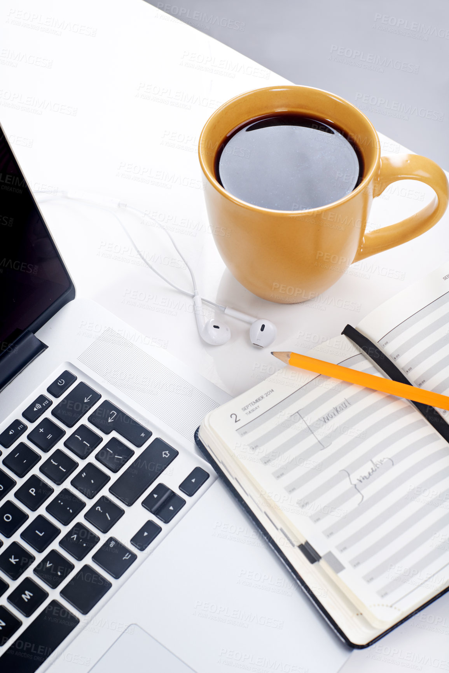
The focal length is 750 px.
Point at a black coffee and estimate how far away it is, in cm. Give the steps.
Position in the image: (288, 163)
Opposite edges: (217, 160), (362, 165)
Size in the image = √((362 - 217)² + (165 - 160)²) = 145 px
True size ≈ 7.8 cm
Distance = focal length × true size / size in the image = 750 × 7.8 / 145 = 40.3 cm
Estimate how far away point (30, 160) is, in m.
0.519
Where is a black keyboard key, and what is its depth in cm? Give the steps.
Position in the image: (143, 471)
Opposite edges: (117, 497), (169, 444)
Size in the image = √((169 - 117)² + (497 - 444)²) = 74 px
True size ≈ 4.0 cm
Distance = focal length × true size / size in the image = 750 × 4.0 / 74 = 40.5 cm
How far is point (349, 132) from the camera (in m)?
0.401
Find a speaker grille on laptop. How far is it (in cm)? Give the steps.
Position in the image: (148, 381)
Opposite edges: (91, 344), (202, 419)
Size in the image = √((202 - 91)² + (419 - 344)²) = 134 px
True size ≈ 7.7 cm
Distance = focal length × true size / size in the image = 750 × 7.7 / 134 = 43.1 cm
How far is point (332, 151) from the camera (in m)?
0.401
